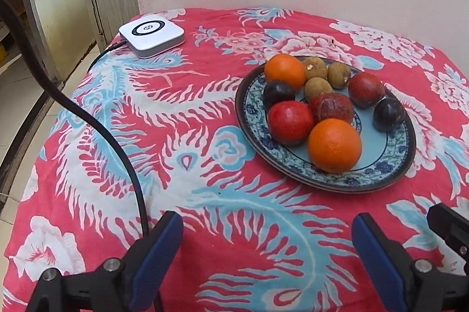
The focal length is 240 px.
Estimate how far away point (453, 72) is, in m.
0.315
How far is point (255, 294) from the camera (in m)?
0.109
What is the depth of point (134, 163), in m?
0.150
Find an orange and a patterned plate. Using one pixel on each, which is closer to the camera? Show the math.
Orange: pixel (334, 145), depth ≈ 13.7 cm
Patterned plate: pixel (387, 155), depth ≈ 17.1 cm
Compare the depths: 13.7 < 17.1
Closer: orange
